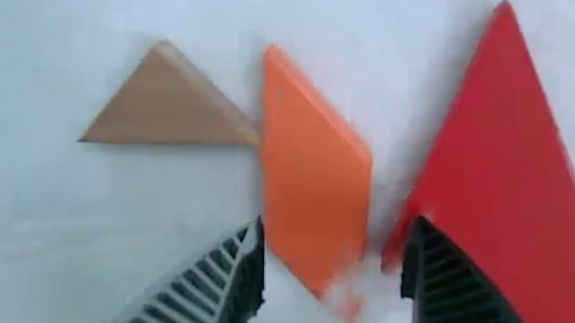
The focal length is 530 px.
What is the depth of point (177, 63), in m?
0.136
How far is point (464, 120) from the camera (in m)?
0.124
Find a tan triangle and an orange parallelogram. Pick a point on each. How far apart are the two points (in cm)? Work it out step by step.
Tan triangle: at (165, 104), depth: about 13.9 cm
Orange parallelogram: at (314, 173), depth: about 13.4 cm
Gap across the image: about 4.2 cm
Depth gap = 13.9 - 13.4 = 0.5 cm
Distance = sqrt(gap across the image^2 + depth gap^2) = sqrt(4.2^2 + 0.5^2) = 4.2 cm
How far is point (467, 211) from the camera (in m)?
0.130
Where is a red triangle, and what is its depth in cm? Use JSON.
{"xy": [519, 203], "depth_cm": 12.8}
